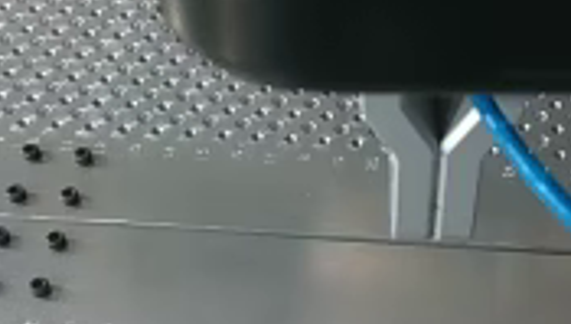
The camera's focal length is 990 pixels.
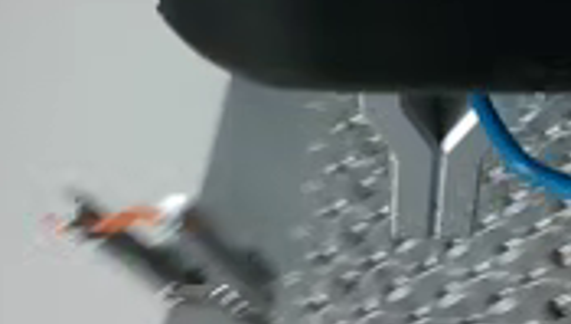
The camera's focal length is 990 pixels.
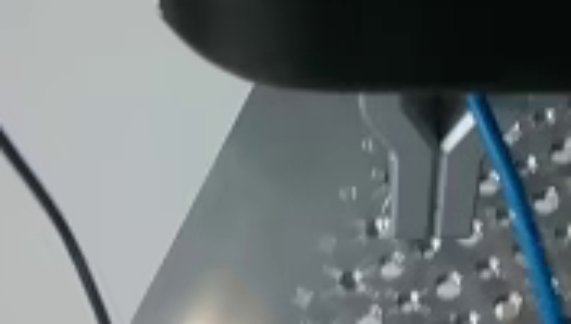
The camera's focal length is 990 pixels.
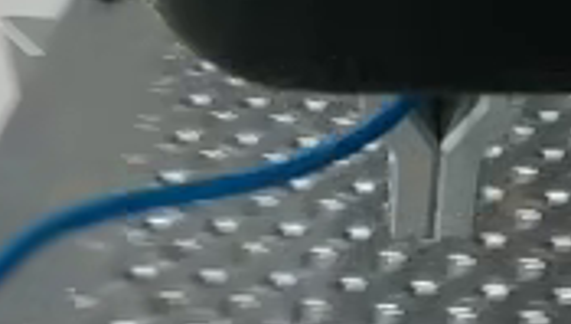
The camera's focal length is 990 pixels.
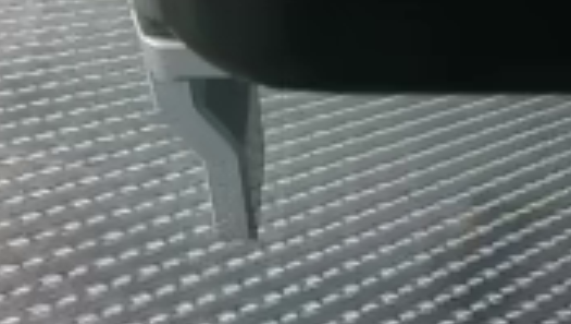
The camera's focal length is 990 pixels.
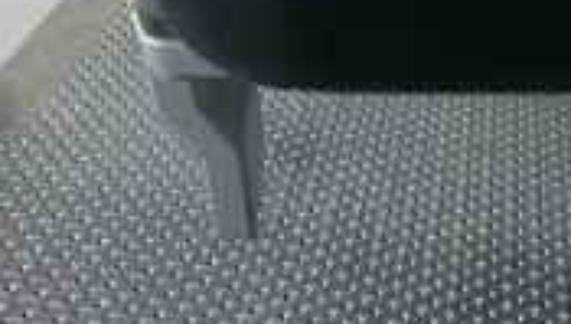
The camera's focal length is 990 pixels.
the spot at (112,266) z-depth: 696 mm.
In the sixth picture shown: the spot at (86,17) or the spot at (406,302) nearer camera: The spot at (406,302).
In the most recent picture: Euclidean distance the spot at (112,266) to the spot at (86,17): 366 mm.
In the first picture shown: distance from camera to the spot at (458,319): 505 mm.
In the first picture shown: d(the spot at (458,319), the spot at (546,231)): 78 mm.
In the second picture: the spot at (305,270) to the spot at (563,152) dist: 110 mm.
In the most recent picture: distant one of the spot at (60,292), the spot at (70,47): The spot at (70,47).
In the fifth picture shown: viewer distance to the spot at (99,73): 610 mm.
